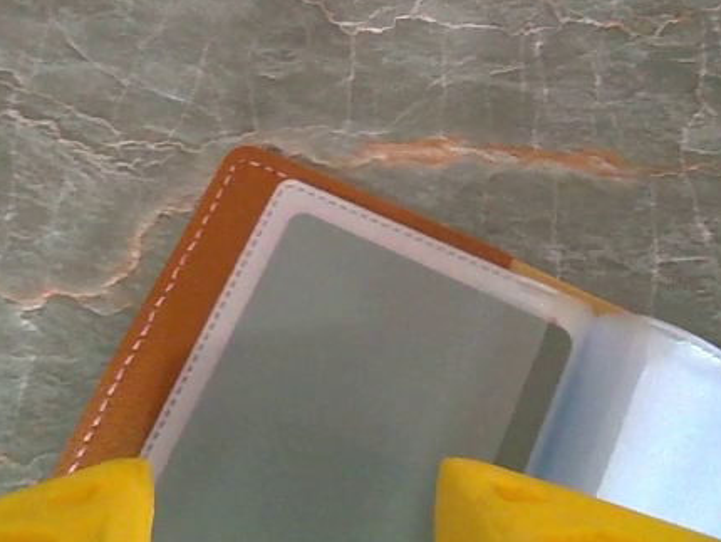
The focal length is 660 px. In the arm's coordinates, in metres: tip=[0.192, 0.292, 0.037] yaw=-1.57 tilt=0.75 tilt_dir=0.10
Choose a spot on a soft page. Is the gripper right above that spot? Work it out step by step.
Soft page: pixel (339, 385)
Spot straight below the gripper: (306, 483)
Offset right in the picture ≈ 0.006 m
Offset up in the picture ≈ 0.017 m
Picture right, in the arm's axes = (cos(yaw), sin(yaw)) = (cos(-1.57), sin(-1.57)) = (0.001, -1.000)
Picture up, in the arm's axes = (-sin(yaw), cos(yaw)) = (1.000, 0.001)
Move = offset right × picture right + offset up × picture up = 0.006 × (0.001, -1.000) + 0.017 × (1.000, 0.001) = (0.017, -0.006) m
New position = tip + move = (0.192, 0.292) + (0.017, -0.006) = (0.209, 0.286) m
Length of the move = √(0.017² + (-0.006)²) = 0.018 m
Lined up (within 0.02 m)? 0.018 < 0.02, so yes
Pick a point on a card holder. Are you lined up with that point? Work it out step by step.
Card holder: pixel (146, 353)
Spot straight below the gripper: (306, 483)
Offset right in the picture ≈ -0.029 m
Offset up in the picture ≈ 0.023 m
Picture right, in the arm's axes = (cos(yaw), sin(yaw)) = (cos(-1.57), sin(-1.57)) = (0.001, -1.000)
Picture up, in the arm's axes = (-sin(yaw), cos(yaw)) = (1.000, 0.001)
Move = offset right × picture right + offset up × picture up = -0.029 × (0.001, -1.000) + 0.023 × (1.000, 0.001) = (0.023, 0.029) m
New position = tip + move = (0.192, 0.292) + (0.023, 0.029) = (0.215, 0.321) m
Length of the move = √(0.023² + 0.029²) = 0.037 m
Lined up (within 0.02 m)? 0.037 ≥ 0.02, so no
